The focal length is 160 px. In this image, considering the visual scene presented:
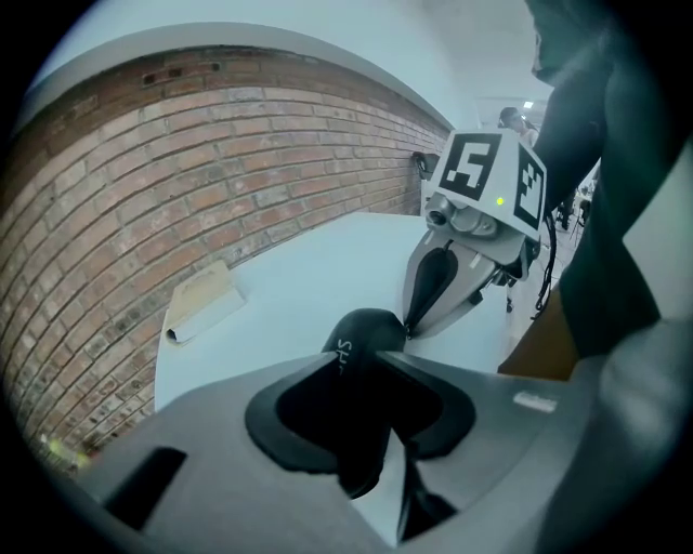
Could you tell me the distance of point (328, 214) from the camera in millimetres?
653

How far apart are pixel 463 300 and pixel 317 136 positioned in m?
0.71

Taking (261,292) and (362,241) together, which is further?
(362,241)

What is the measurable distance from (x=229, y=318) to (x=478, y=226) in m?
0.37

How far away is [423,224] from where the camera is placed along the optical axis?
0.47 metres

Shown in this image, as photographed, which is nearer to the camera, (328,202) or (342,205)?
(328,202)

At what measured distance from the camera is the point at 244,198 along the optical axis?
40.8 cm

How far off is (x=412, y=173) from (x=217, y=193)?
122.6 cm

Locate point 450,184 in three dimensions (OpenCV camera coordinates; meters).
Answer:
(0.083, -0.076, 0.114)

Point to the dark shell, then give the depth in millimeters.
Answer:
(363, 335), 135 millimeters

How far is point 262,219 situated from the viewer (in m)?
0.47

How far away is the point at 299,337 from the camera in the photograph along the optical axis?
203mm

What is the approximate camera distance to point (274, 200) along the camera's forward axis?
0.48m

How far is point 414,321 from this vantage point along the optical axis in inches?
6.17

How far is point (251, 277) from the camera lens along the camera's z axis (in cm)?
36.4

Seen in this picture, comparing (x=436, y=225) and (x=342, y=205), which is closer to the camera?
(x=436, y=225)

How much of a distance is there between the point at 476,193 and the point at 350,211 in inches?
27.35

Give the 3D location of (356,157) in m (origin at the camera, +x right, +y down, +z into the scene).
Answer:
(0.026, -0.555, 0.671)
